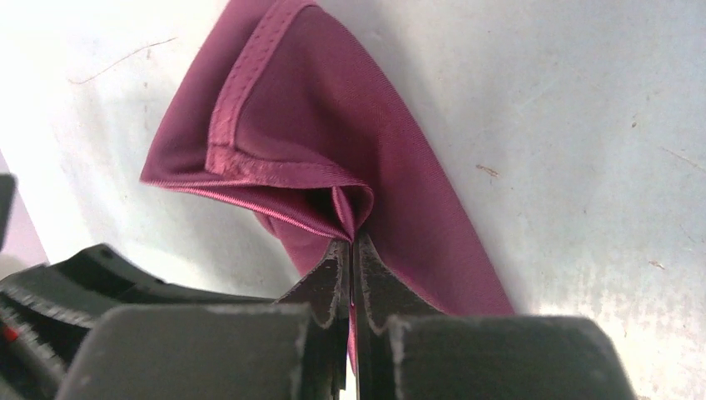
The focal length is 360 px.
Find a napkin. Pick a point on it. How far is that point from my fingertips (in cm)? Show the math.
Where the fingertips would meet: pixel (352, 241), depth ≈ 14.9 cm
Napkin: pixel (350, 107), depth ≈ 13.2 cm
Forward = object depth − fingertip depth = 13.2 − 14.9 = -1.7 cm
Right of the fingertips ≈ -0.1 cm
Down from the fingertips ≈ -5.1 cm
Straight-line distance = √(forward² + right² + down²) = √((-1.7)² + (-0.1)² + (-5.1)²) = 5.4 cm
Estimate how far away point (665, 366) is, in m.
0.109
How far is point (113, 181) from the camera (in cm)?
28.1
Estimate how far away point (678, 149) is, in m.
0.091
